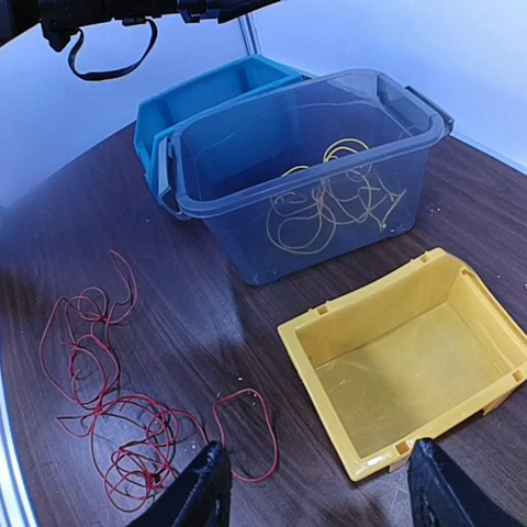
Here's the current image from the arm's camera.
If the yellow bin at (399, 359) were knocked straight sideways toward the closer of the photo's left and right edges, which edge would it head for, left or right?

right

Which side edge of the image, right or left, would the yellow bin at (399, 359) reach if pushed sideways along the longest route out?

left

